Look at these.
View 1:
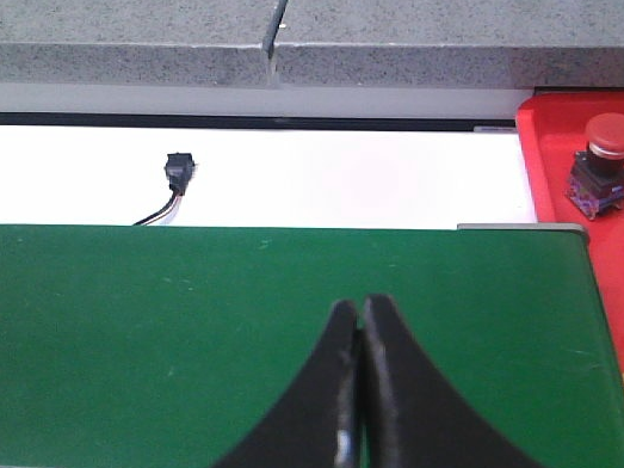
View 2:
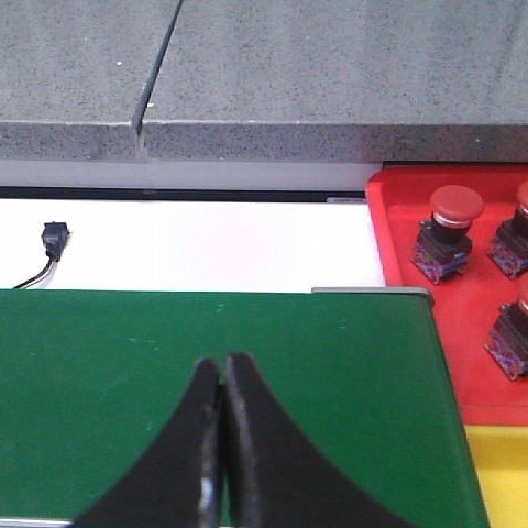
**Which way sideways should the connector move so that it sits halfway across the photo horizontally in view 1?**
Right.

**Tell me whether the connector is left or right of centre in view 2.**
Left.

